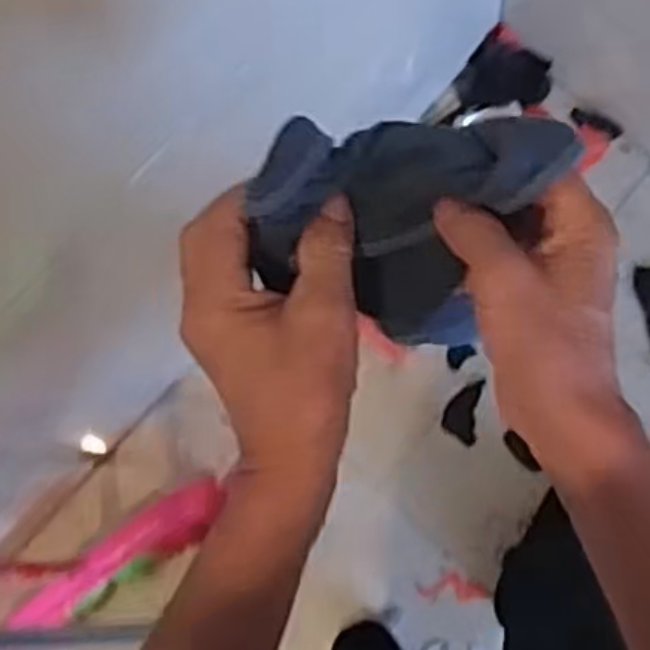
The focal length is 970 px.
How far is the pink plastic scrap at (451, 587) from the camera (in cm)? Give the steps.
Edges: (421, 587), (491, 597)
Actual span ≈ 9.2 cm
Span in pixels = √((491 − 421)² + (597 − 587)²) = 71 px
Distance = focal length × actual span / span in pixels = 970 × 9.2 / 71 = 125.7 cm
